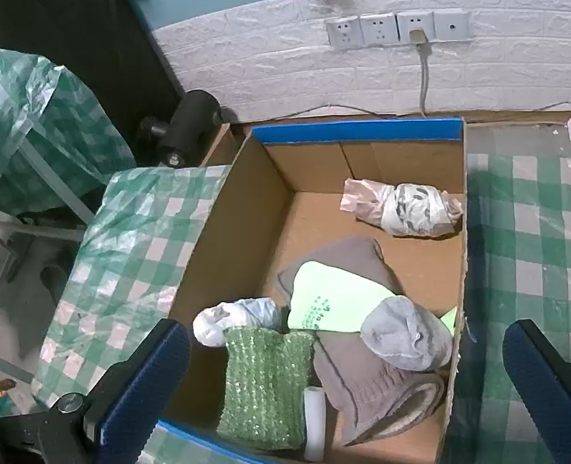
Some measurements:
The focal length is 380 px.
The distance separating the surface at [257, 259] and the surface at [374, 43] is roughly six hundred seventy-one millimetres.
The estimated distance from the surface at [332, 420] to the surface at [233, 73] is nine hundred fifty-nine millimetres.
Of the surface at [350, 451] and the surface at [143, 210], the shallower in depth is the surface at [350, 451].
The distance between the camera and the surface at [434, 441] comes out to two hundred seventy-three millimetres.
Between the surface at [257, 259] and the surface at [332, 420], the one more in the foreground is the surface at [332, 420].
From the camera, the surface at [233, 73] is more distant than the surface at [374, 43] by one hundred ninety-six millimetres.
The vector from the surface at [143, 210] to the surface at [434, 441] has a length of five hundred two millimetres.
